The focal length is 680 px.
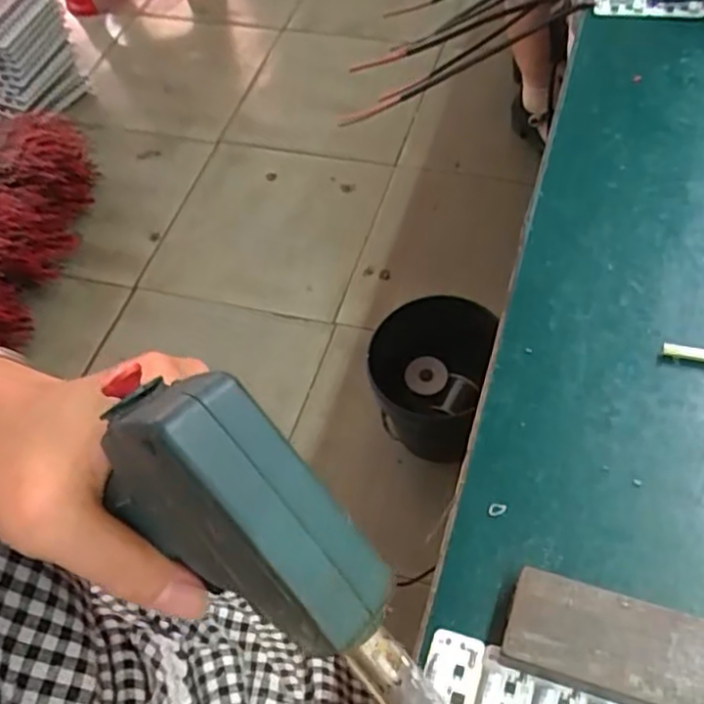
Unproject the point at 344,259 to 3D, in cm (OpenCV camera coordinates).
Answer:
(-0.1, -16.4, 126.7)

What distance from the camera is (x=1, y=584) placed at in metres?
0.261

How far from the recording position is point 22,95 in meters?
1.437

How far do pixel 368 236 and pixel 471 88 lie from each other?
377mm

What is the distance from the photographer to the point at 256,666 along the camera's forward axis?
368mm

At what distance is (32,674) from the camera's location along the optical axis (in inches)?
10.23

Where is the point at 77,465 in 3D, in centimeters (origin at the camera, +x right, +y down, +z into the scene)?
(-8.4, 3.7, 22.6)

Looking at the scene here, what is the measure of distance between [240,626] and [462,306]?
0.630 m

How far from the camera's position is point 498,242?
113.1 centimetres

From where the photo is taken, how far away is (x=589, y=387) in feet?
0.988

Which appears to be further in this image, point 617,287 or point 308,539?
point 617,287

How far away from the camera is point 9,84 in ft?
4.679

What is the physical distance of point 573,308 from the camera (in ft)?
1.053

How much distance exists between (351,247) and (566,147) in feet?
2.936

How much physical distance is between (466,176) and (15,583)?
3.744ft

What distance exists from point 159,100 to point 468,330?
1.015m

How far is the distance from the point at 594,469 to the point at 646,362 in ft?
0.202

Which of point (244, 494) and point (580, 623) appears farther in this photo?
point (580, 623)

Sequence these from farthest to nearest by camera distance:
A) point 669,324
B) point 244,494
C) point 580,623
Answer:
point 669,324, point 580,623, point 244,494

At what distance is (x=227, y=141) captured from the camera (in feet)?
4.791

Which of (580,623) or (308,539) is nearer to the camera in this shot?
(308,539)

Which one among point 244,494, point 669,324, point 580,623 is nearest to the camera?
point 244,494

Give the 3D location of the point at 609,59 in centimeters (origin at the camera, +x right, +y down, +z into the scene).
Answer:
(16.2, -17.9, 41.2)
